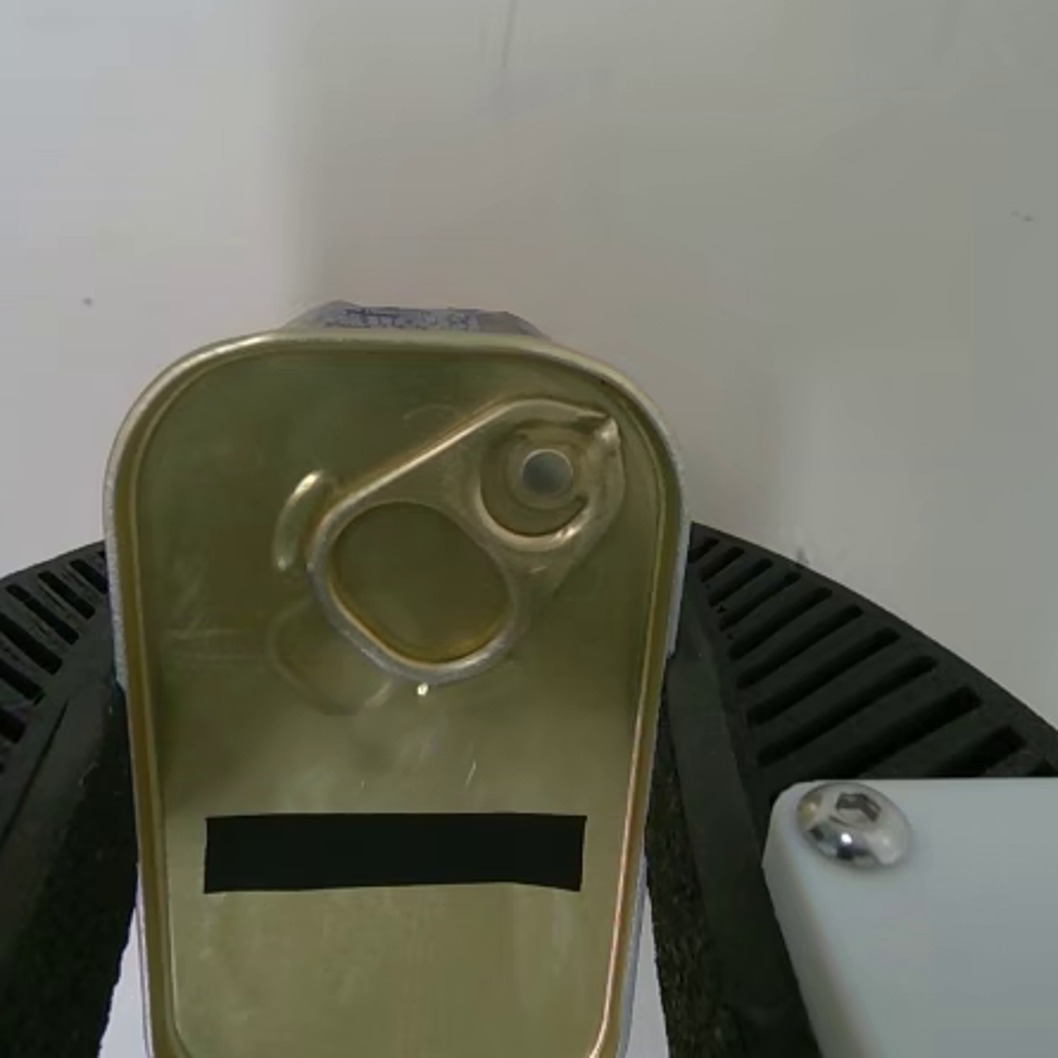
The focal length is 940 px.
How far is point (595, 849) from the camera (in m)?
0.095
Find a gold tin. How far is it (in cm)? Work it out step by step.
Position in the image: (398, 548)
Edge pixels: (124, 682), (659, 682)
Span in pixels = 659 - 124 = 535 px
Physical span: about 5.1 cm
Distance from the camera = focal length * physical span / span in pixels = 940 * 5.1 / 535 = 9.0 cm
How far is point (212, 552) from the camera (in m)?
0.086
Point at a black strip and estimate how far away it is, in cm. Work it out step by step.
Position in the image: (281, 849)
Edge pixels: (205, 853), (581, 851)
Span in pixels = sqrt((581 - 205)^2 + (853 - 851)^2) = 376 px
Physical span: about 3.8 cm
Distance from the camera = focal length * physical span / span in pixels = 940 * 3.8 / 376 = 9.5 cm
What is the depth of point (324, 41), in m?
0.154
